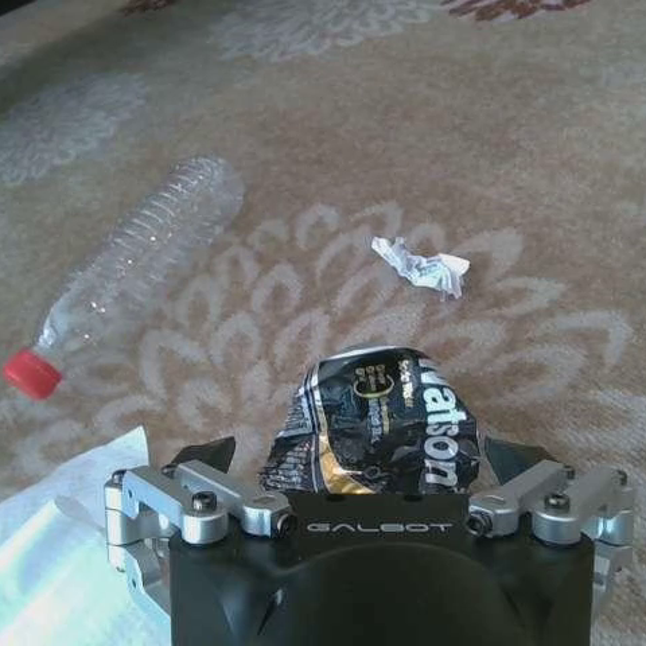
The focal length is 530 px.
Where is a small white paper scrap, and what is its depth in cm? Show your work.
Location: (421, 264)
Edges: (373, 249), (462, 280)
Span in pixels = √((462 - 373)² + (280 - 249)²) = 94 px
True span ≈ 6.1 cm
Distance = focal length × true span / span in pixels = 530 × 6.1 / 94 = 34.4 cm
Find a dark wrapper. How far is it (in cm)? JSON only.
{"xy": [376, 436], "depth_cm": 24.0}
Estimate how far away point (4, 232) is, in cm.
55.5
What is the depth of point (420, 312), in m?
0.34
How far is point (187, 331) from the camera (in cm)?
37.9
